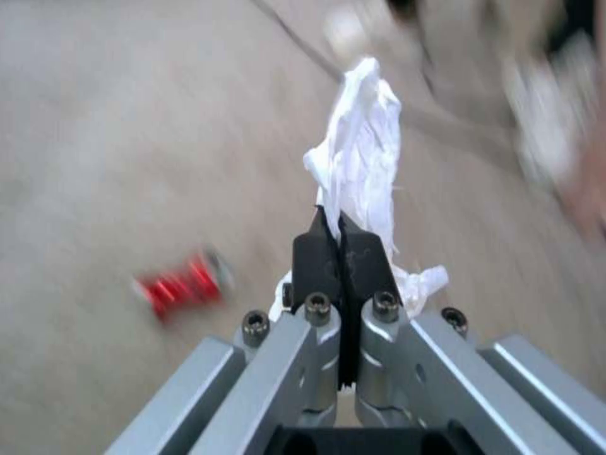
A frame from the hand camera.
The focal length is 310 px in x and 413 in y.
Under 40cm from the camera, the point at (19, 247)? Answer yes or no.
No
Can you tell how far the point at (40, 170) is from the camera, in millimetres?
734mm
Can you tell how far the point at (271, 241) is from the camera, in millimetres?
561mm
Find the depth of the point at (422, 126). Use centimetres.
76cm
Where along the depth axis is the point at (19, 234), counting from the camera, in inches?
24in
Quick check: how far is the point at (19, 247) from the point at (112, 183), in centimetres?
18cm
